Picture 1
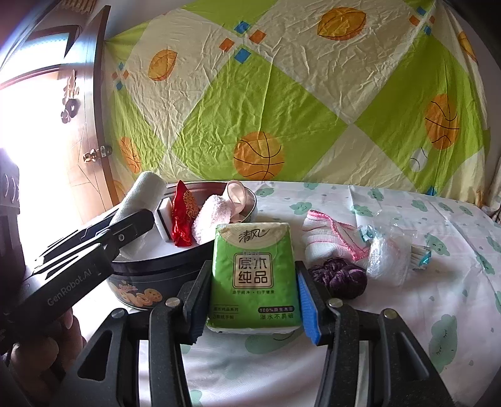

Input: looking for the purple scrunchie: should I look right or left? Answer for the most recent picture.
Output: right
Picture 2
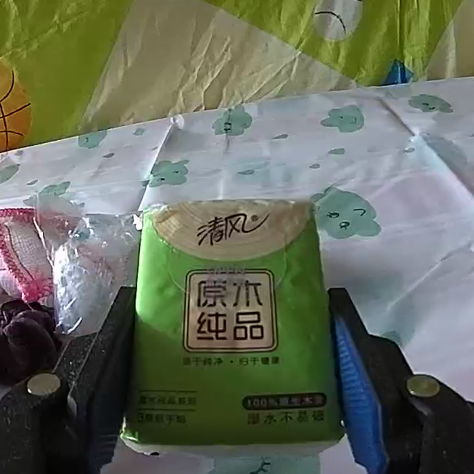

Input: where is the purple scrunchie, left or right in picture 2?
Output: left
